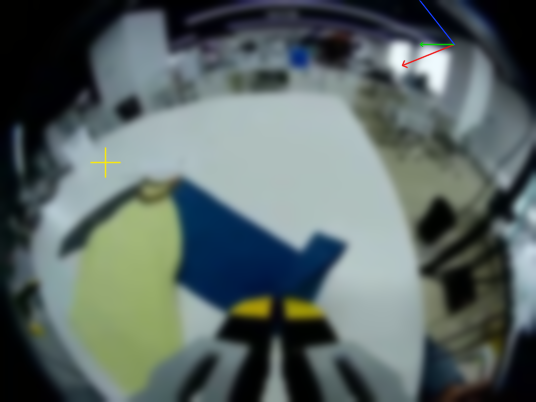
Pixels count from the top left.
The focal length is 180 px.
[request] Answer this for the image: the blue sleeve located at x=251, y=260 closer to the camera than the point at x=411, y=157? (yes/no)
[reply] yes
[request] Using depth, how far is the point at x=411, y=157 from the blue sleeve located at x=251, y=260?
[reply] 2381 millimeters
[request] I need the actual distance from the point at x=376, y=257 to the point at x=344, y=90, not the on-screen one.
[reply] 2111 millimeters
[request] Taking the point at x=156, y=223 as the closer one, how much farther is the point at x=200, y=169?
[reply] 90 millimeters
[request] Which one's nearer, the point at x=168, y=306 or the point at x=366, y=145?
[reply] the point at x=168, y=306
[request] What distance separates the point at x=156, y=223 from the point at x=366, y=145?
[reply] 524 millimeters
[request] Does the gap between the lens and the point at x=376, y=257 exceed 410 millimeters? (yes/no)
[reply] no
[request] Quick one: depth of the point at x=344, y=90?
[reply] 1546 millimeters
